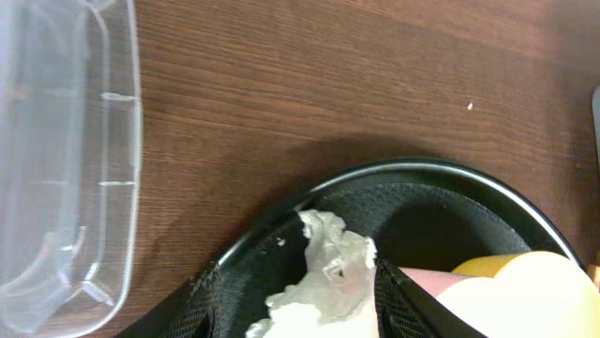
If I'm looking through this camera, how far away is the spot at [585, 227]? (in inches)

11 in

What distance separates the spot at [405, 148] from the camera? (in inches)

9 in

Compare the spot at [457, 71] with the spot at [210, 14]: which one is closer to the camera?

the spot at [210, 14]

Would you say the spot at [103, 92] or the spot at [393, 137] is farther from the camera?

the spot at [393, 137]

How far does the spot at [585, 227] sit from the spot at [210, 14]? (in inches)

15 in

What is the distance between the camera and the spot at [527, 251]? (in inches)

10 in

